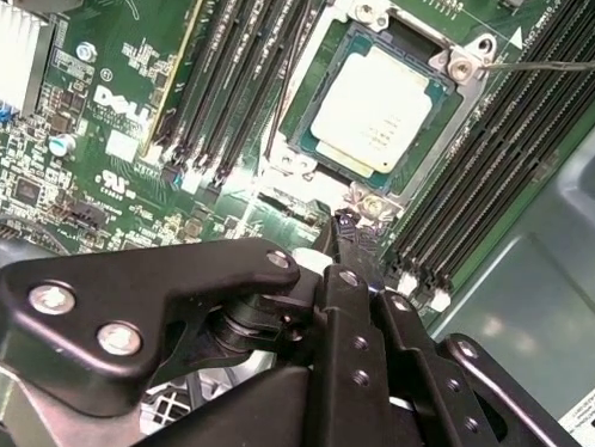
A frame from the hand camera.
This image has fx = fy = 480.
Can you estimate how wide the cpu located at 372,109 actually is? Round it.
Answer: 4 centimeters
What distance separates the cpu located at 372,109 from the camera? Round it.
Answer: Its depth is about 20 centimeters.
